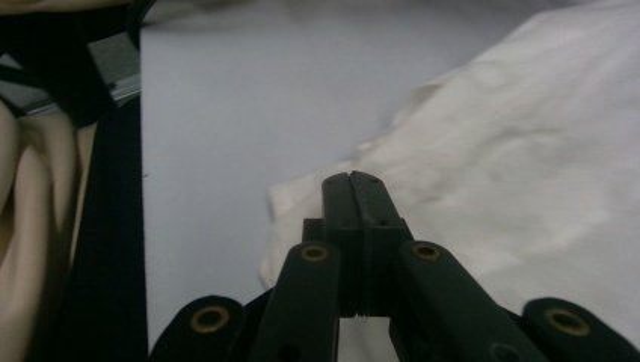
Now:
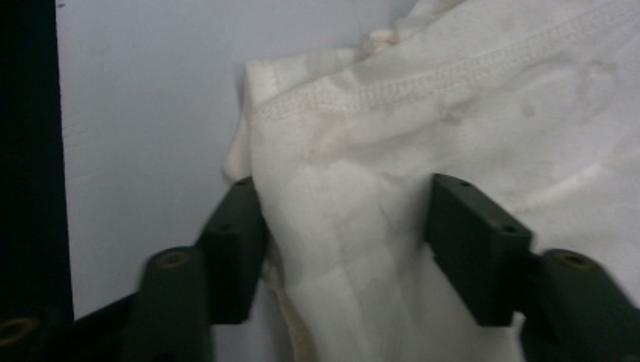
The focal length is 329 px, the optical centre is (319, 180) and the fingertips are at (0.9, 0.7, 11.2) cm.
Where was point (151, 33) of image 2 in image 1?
[205, 180]
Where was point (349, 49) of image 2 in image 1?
[348, 160]
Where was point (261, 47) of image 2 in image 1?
[283, 174]
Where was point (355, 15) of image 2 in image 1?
[352, 135]
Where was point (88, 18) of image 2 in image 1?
[162, 179]
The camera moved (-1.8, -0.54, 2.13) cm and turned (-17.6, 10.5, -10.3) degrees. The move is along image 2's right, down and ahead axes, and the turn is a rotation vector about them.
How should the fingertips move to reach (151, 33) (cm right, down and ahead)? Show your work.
In image 1: (205, 180)
Lens distortion: small
Without the rotation = (205, 180) rotated by (17.6, -10.5, 10.3) degrees = (134, 41)
Shift in x = 134 - 151 = -17 px
Pixels from centre = 134 - 319 = -185 px
Depth = (focal length * move right - pixels from centre * move ahead) / shift = (329 * (-1.8) - (-185) * 2.13) / (-17) = (-592.2 - (-394.05)) / (-17) = -198.15 / (-17) = 11.7 cm
Right of the camera = (x - centre x) * depth / focal length = (151 - 319) * 11.7 / 329 = -6.0 cm
Down from the camera = (y - centre y) * depth / focal length = (33 - 180) * 11.7 / 329 = -5.2 cm
Offset = (right, down, depth) - fingertips = (-6.0, -5.2, 11.7) - (0.9, 0.7, 11.2) = (-6.9, -5.9, 0.5) cm
Between the fingers? no
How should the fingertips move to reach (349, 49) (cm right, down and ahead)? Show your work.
In image 1: (348, 160)
Lens distortion: small
Without the rotation = (348, 160) rotated by (17.6, -10.5, 10.3) degrees = (300, 54)
Shift in x = 300 - 349 = -49 px
Pixels from centre = 300 - 319 = -19 px
Depth = (focal length * move right - pixels from centre * move ahead) / shift = (329 * (-1.8) - (-19) * 2.13) / (-49) = (-592.2 - (-40.47)) / (-49) = -551.73 / (-49) = 11.3 cm
Right of the camera = (x - centre x) * depth / focal length = (349 - 319) * 11.3 / 329 = 1.0 cm
Down from the camera = (y - centre y) * depth / focal length = (49 - 180) * 11.3 / 329 = -4.5 cm
Offset = (right, down, depth) - fingertips = (1.0, -4.5, 11.3) - (0.9, 0.7, 11.2) = (0.1, -5.2, 0.1) cm
Between the fingers? no
